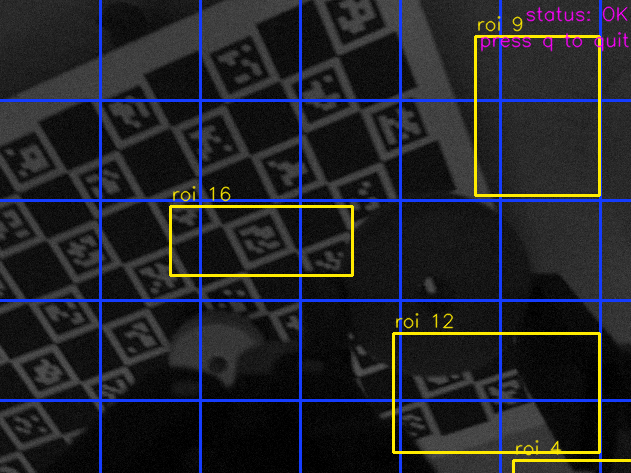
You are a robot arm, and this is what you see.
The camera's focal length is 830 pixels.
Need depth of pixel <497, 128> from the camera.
29.4 cm.
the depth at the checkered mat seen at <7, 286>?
30.3 cm.
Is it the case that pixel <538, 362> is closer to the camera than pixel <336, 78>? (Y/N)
Y.
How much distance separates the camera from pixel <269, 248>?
29.7 cm.
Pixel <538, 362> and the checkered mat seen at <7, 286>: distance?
21.1 cm.
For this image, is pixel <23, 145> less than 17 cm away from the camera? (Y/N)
N.
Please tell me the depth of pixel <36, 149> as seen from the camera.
27.8 cm.
